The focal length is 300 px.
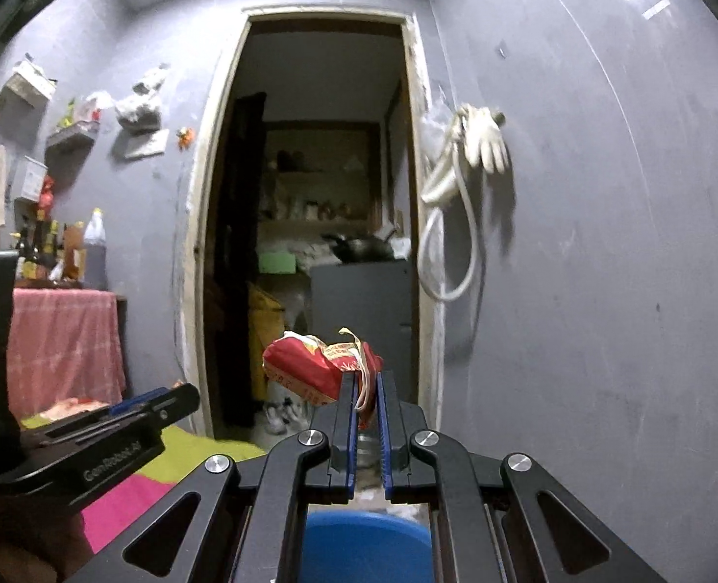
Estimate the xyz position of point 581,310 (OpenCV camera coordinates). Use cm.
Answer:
(38.7, 3.1, 41.9)

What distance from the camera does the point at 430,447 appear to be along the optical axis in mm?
73

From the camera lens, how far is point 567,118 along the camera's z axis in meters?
0.397

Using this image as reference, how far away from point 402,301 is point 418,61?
96.5 centimetres

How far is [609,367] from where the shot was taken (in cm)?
34.1

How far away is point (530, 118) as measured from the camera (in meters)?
0.508

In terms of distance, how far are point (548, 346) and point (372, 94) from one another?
1929 mm

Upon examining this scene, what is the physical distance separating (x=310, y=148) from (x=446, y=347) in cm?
186.7

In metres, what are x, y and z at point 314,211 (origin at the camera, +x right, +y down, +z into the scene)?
(-0.316, -0.564, 2.073)

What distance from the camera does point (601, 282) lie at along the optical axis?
372 mm

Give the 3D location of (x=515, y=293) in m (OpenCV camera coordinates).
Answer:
(0.360, 0.003, 0.631)

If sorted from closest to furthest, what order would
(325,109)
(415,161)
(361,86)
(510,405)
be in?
(510,405), (415,161), (361,86), (325,109)

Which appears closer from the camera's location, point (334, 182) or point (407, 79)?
point (407, 79)

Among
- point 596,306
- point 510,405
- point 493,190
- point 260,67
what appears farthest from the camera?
point 260,67

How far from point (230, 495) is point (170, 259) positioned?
34.33 inches

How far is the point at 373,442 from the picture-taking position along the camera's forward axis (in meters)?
1.058

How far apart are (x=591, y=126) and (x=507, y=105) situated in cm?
29.7

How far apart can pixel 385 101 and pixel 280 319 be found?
1.646 m

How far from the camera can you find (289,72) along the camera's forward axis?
1.433 metres

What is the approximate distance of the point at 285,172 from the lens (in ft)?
6.691

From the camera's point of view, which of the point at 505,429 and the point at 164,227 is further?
the point at 164,227

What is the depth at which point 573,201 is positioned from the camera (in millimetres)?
426

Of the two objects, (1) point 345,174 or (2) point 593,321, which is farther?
(1) point 345,174
